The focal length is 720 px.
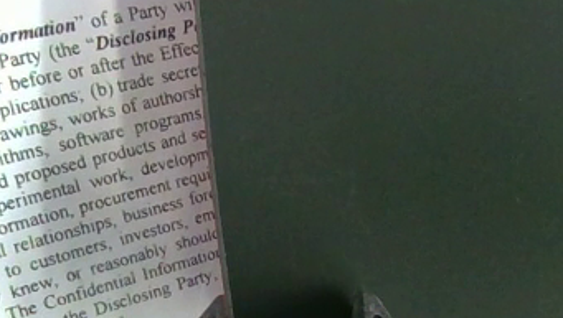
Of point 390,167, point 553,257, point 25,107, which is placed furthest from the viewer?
point 553,257

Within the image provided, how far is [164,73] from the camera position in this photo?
14.6 cm

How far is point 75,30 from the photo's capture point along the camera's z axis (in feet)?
0.456

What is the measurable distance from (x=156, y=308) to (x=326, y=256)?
3.9 centimetres

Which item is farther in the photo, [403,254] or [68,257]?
[403,254]

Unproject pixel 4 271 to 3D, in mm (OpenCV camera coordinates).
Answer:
(-53, 22, 136)

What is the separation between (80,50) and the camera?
139 millimetres

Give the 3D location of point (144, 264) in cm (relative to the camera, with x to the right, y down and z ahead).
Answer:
(-2.8, 2.2, 14.6)

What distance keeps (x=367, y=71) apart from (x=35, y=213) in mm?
76

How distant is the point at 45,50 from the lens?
5.39 inches

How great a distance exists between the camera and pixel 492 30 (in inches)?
6.87

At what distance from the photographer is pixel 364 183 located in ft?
0.532

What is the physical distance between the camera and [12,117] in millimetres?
135

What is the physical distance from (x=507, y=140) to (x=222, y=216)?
7.8 centimetres

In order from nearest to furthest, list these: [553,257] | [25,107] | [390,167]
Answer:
[25,107], [390,167], [553,257]

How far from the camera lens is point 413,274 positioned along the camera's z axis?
169 millimetres

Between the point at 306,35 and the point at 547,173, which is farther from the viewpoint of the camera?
the point at 547,173

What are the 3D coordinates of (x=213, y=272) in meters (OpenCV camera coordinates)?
(-0.014, 0.024, 0.151)

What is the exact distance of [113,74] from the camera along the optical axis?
5.59 inches

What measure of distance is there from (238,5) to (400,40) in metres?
0.040

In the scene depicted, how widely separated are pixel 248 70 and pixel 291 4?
17mm

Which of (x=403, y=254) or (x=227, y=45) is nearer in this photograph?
(x=227, y=45)

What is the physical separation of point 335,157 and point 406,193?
0.070 ft
